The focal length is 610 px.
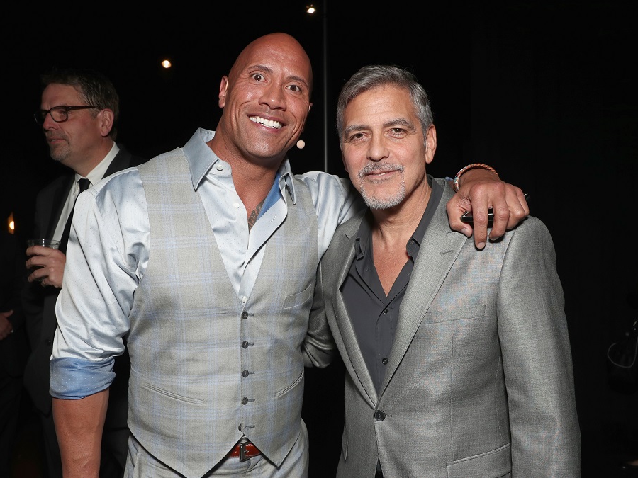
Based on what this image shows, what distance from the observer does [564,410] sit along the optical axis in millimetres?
1466

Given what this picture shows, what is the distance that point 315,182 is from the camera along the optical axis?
2.05 meters

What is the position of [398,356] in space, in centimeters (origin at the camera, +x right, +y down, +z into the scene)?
(20, 30, 158)

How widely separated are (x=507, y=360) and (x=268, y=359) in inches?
24.8

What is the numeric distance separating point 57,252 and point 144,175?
81cm

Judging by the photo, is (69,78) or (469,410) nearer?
(469,410)

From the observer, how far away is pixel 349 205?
2.06 metres

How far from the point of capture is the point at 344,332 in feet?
5.68

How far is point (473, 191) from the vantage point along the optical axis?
1.61m

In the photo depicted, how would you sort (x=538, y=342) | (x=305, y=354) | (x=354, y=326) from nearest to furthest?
(x=538, y=342), (x=354, y=326), (x=305, y=354)

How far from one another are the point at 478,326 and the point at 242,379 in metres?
0.64

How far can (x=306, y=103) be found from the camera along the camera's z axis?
188 centimetres

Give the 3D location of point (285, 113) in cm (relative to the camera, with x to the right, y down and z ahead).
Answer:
(-10, -37, 179)

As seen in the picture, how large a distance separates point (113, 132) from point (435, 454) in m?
2.04

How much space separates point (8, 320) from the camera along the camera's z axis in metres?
3.93

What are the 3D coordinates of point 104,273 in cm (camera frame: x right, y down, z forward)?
(-56, 9, 162)

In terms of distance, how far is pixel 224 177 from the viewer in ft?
5.75

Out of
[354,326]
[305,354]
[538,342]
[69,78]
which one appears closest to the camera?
[538,342]

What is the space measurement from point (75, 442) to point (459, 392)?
1040 mm

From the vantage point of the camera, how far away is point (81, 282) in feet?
5.39

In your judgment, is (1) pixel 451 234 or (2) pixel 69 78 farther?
(2) pixel 69 78

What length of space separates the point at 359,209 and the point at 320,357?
1.70 feet

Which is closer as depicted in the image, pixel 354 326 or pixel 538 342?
pixel 538 342
